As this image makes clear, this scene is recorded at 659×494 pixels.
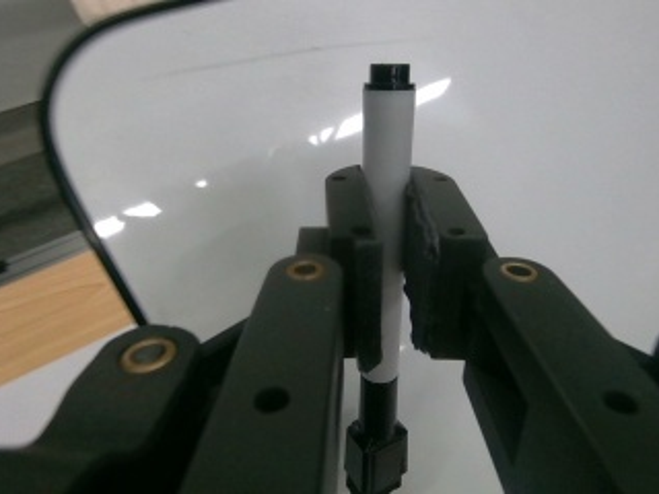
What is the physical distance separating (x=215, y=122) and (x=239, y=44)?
0.024m

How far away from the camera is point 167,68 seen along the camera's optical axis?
128 mm

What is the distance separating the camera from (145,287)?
0.136m

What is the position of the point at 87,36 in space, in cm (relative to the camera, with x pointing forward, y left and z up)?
(12.0, 6.3, 5.5)

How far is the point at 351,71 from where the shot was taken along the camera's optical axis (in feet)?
0.479

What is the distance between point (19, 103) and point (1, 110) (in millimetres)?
48

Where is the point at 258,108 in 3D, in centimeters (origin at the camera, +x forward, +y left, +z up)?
(13.8, 2.1, 4.3)

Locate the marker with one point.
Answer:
[390, 155]

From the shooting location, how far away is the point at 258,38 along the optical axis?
0.440 ft

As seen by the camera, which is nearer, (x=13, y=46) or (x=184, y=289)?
(x=184, y=289)

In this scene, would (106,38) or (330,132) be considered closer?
(106,38)

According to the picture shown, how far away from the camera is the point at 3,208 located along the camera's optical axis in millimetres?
1181

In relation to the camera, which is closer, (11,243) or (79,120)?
(79,120)

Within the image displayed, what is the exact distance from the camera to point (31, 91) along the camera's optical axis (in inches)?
47.83

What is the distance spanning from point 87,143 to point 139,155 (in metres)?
0.013

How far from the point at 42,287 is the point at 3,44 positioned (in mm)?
1042

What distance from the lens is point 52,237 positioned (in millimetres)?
1156

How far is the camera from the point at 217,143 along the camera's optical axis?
0.447 ft
